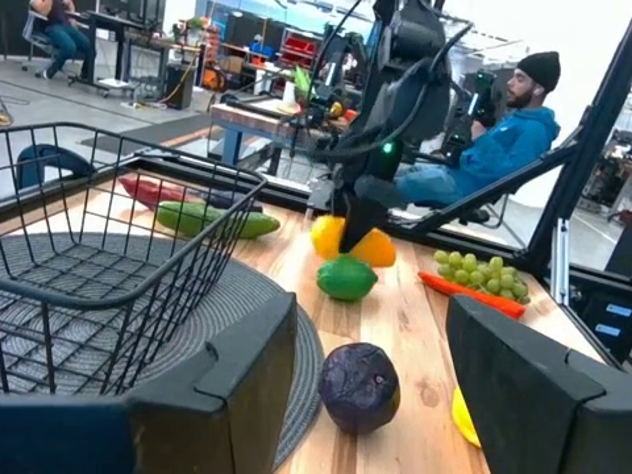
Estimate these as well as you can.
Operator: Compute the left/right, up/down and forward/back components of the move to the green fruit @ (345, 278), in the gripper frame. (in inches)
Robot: Left by 0.3 in, down by 5.8 in and forward by 13.4 in
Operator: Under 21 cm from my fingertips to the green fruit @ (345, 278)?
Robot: No
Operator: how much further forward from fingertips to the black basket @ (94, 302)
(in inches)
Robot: 2.4 in
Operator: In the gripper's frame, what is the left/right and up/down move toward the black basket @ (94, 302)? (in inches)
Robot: Left by 4.5 in and down by 1.1 in
